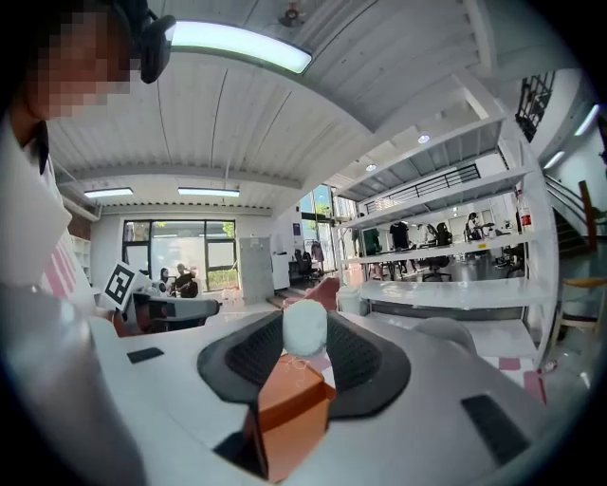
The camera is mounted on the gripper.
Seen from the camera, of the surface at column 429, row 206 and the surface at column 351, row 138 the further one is the surface at column 351, row 138.
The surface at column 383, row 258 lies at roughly 1.28 meters from the camera.
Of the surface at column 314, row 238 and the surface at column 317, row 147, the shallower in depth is the surface at column 317, row 147.
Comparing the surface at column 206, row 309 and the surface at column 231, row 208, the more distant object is the surface at column 231, row 208.
